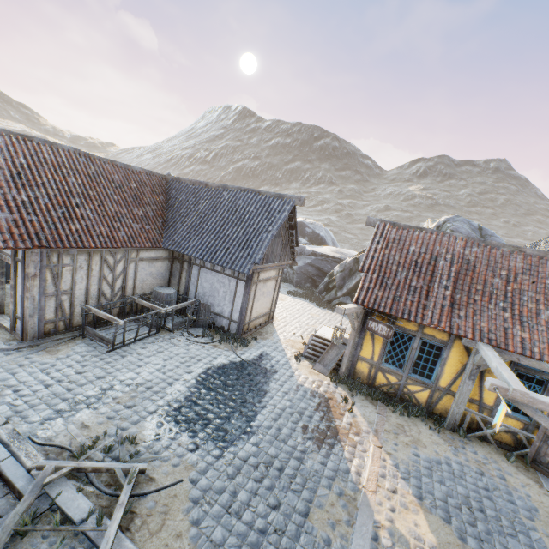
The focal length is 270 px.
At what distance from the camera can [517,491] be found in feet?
21.5

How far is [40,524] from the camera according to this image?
412 cm

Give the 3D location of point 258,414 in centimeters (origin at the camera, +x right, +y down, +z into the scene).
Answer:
(-42, 372, 728)

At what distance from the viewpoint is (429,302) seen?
28.3 ft

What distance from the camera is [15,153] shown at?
8531 millimetres

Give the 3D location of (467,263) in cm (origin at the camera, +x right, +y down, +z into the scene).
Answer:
(638, -36, 909)

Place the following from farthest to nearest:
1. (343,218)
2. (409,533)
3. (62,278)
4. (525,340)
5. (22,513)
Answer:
(343,218), (62,278), (525,340), (409,533), (22,513)

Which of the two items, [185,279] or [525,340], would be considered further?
[185,279]

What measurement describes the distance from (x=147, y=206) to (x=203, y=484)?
10.6 metres

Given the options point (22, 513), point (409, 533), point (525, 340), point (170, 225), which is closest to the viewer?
point (22, 513)

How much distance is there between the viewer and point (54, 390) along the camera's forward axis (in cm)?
664

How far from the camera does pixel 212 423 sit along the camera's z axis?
21.9 feet

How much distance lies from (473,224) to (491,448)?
533 inches

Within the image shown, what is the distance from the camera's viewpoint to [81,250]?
877cm

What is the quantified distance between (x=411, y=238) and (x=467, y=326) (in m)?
3.52

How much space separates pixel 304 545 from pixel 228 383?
440cm

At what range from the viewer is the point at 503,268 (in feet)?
29.0

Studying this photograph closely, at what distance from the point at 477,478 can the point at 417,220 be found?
72108mm

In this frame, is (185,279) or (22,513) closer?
(22,513)

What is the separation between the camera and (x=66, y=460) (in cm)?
508

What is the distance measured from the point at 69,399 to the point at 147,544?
12.8ft

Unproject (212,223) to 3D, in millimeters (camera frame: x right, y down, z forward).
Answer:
(-2644, -2170, 11672)
